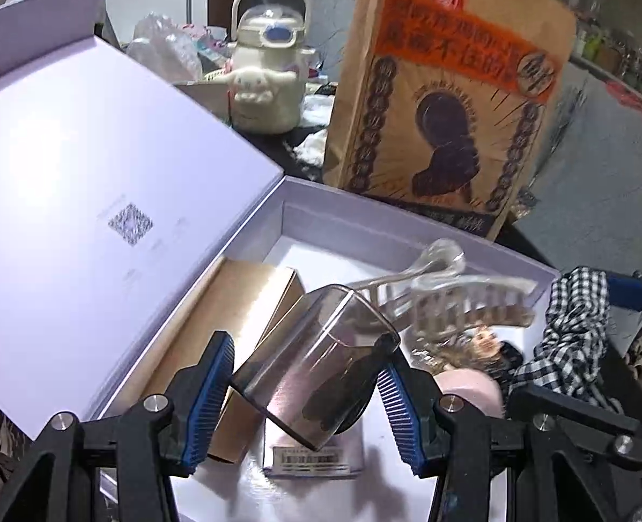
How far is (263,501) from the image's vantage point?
0.133 meters

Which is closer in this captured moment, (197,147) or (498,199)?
(197,147)

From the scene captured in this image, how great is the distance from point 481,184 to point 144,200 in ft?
0.749

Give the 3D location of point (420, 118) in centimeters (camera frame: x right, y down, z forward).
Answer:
(6.6, -9.2, 19.4)

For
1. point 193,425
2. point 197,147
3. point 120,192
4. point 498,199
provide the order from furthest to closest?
point 498,199
point 197,147
point 120,192
point 193,425

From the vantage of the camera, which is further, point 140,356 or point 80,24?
point 80,24

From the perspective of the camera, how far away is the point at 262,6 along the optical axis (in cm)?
29.4

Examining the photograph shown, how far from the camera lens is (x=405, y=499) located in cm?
14.0

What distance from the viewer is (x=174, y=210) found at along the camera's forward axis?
0.537 ft

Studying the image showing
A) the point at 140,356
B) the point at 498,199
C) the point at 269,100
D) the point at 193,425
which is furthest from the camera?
the point at 269,100

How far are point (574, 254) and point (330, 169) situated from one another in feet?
2.227

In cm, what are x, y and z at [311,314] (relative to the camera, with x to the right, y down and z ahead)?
(-0.3, 1.6, 9.6)

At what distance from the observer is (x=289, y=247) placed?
10.03 inches

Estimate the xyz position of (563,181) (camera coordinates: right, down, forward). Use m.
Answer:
(0.583, -0.185, 0.614)

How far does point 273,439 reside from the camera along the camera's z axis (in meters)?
0.144

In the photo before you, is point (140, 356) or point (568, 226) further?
point (568, 226)

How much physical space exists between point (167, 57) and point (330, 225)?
242mm

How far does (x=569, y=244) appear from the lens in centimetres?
60.9

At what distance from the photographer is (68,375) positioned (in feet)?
0.330

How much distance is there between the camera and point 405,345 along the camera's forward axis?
0.669ft

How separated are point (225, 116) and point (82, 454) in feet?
0.900

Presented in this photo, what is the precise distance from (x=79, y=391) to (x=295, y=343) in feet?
0.320

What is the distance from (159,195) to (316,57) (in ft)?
1.991
